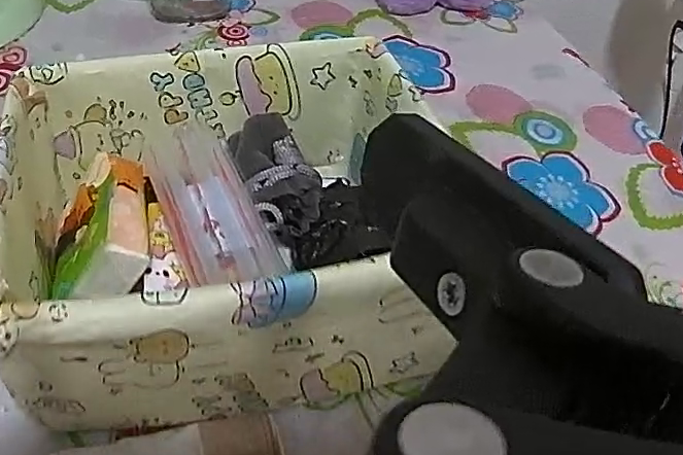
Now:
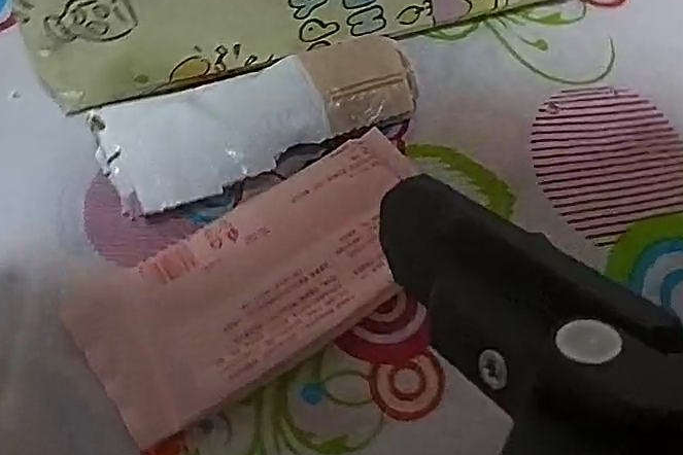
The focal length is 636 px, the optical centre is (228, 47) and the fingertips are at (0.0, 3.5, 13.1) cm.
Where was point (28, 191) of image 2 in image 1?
out of view
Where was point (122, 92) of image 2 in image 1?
[78, 431]
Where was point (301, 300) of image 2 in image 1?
out of view
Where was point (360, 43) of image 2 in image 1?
[246, 419]
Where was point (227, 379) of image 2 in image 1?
out of view
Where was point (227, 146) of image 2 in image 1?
out of view
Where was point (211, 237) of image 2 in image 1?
out of view
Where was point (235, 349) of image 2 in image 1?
out of view
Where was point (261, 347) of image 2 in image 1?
out of view
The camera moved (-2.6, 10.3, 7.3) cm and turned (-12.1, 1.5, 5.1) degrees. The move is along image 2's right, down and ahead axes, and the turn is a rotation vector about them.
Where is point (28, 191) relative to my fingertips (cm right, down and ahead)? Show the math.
Match in image 1: out of view, so can't triangulate
Depth by eye ≈ 16.7 cm
Right of the camera ≈ -5.6 cm
Down from the camera ≈ 4.0 cm
From the fingertips = (right, down, depth) − fingertips = (-5.6, 4.0, 16.7) − (0.0, 3.5, 13.1) = (-5.6, 0.5, 3.6) cm
Would closing now pinch that exact spot? no
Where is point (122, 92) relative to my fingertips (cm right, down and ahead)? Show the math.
Match in image 1: (78, 431)
Lens distortion: too large to triangulate
Depth by eye ≈ 18.2 cm
Right of the camera = (x − centre x) × depth ÷ focal length = (122 − 228) × 18.2 ÷ 636 = -3.0 cm
Down from the camera = (y − centre y) × depth ÷ focal length = (92 − 47) × 18.2 ÷ 636 = 1.3 cm
From the fingertips = (right, down, depth) − fingertips = (-3.0, 1.3, 18.2) − (0.0, 3.5, 13.1) = (-3.0, -2.2, 5.1) cm
Would closing now pinch that exact spot? no
